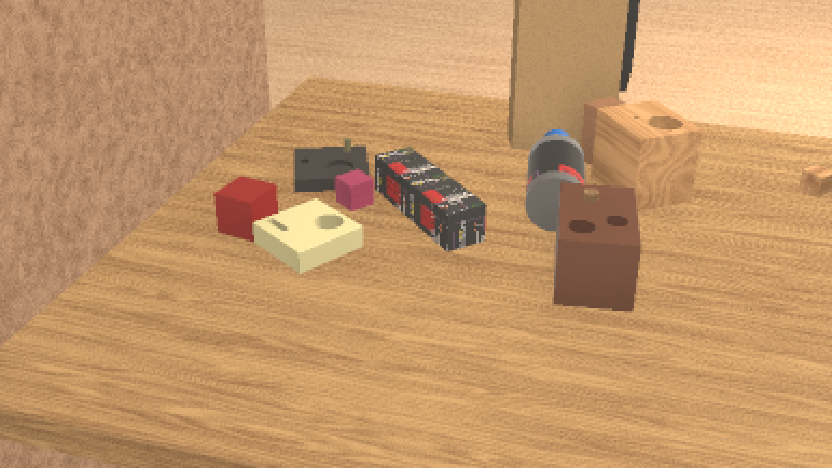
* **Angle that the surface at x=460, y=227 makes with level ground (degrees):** 90
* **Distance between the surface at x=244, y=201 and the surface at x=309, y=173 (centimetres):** 12.0
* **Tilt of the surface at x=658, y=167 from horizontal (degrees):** 90
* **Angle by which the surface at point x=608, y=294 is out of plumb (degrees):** 0
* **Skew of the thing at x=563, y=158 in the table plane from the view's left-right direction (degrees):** 82
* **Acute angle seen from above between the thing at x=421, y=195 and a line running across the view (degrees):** 60
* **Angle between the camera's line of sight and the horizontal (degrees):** 30
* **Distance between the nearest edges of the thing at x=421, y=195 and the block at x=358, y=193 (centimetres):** 1.4
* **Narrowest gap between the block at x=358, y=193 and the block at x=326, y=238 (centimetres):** 3.2
